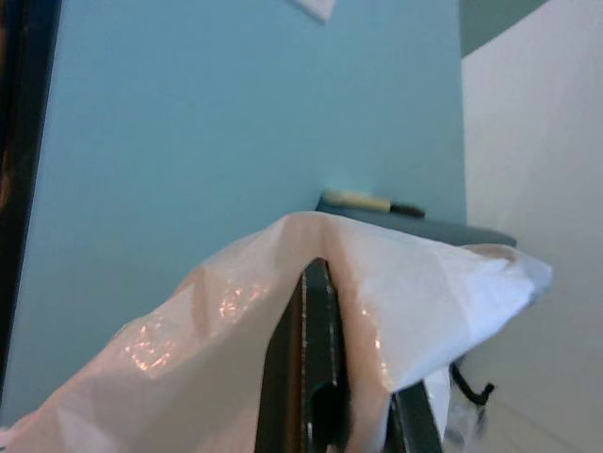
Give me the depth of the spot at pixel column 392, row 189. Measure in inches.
31.7 inches
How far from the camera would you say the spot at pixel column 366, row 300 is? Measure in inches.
3.1 inches
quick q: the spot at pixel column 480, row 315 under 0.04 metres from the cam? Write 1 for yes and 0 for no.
0
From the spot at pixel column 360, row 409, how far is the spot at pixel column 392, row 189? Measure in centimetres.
76.8 centimetres
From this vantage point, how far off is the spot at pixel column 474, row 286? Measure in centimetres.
8.5 centimetres
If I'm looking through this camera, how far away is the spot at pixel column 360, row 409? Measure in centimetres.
6.7 centimetres
